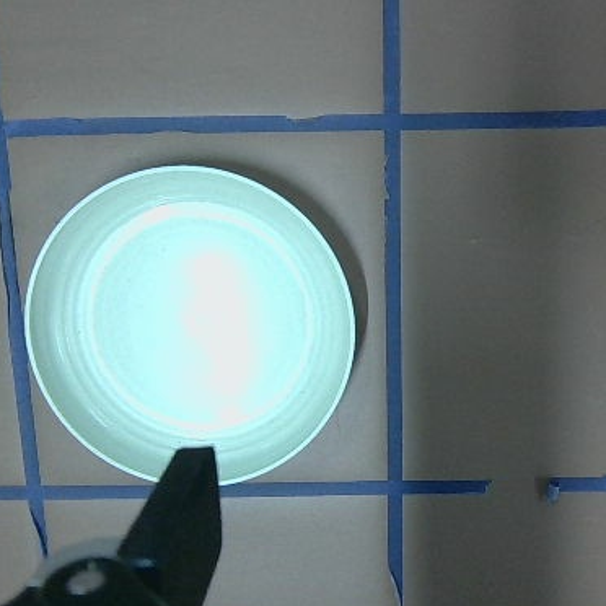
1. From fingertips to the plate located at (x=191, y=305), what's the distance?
Distance is 0.341 metres.
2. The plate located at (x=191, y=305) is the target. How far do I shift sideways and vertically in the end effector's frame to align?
Shift 0.142 metres left and 0.040 metres down.
